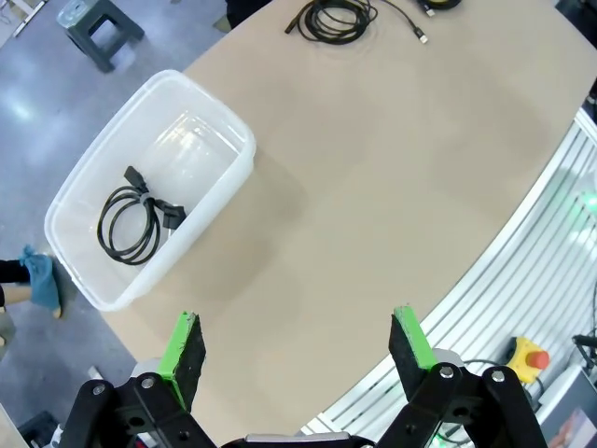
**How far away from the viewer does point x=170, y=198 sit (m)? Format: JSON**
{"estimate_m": 0.53}

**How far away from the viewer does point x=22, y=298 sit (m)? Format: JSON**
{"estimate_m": 1.24}

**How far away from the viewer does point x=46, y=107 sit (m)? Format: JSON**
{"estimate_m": 1.65}

